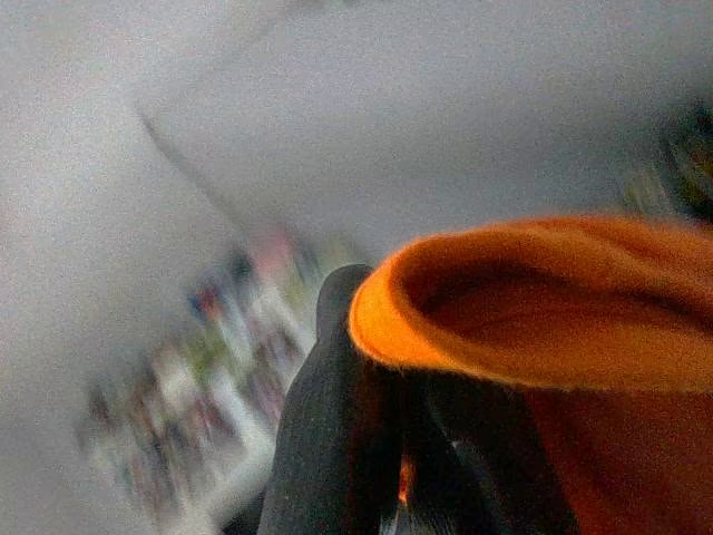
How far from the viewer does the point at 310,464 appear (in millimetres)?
56

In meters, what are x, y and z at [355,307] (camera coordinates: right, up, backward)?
(-0.001, -0.005, -0.065)

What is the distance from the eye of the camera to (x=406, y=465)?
6.5 cm

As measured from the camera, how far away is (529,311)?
62 millimetres

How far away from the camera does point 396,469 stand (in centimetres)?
6.1

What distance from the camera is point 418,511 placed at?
0.220 feet

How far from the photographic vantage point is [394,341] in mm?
60

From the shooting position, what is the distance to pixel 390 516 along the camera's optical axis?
0.061 metres

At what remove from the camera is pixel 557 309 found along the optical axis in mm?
62

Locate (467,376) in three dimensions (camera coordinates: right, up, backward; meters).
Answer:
(0.014, -0.014, -0.060)

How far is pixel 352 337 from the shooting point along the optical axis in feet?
0.211

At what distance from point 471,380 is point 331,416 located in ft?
0.063

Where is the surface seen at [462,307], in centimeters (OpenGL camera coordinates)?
(1.5, -0.5, -6.3)
